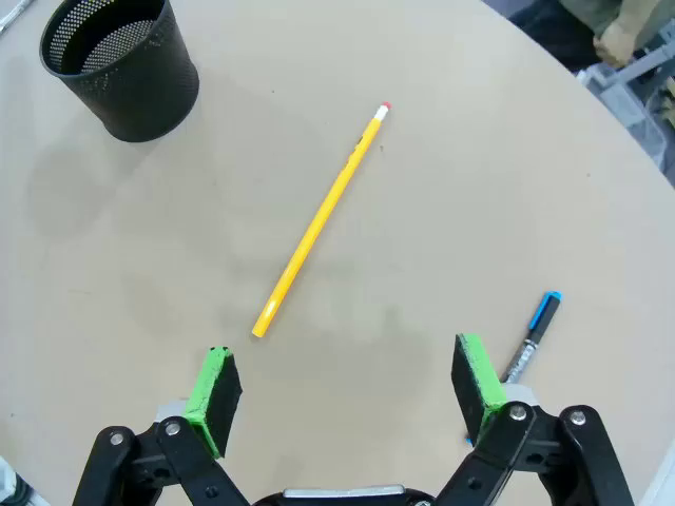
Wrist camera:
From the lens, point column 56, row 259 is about 22.3 cm away.
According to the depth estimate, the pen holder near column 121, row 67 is 15.5 cm from the camera.
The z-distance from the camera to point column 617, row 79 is 117.7 cm.
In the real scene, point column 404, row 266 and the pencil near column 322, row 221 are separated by 6.3 cm, point to point.
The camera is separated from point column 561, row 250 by 27.7 cm.
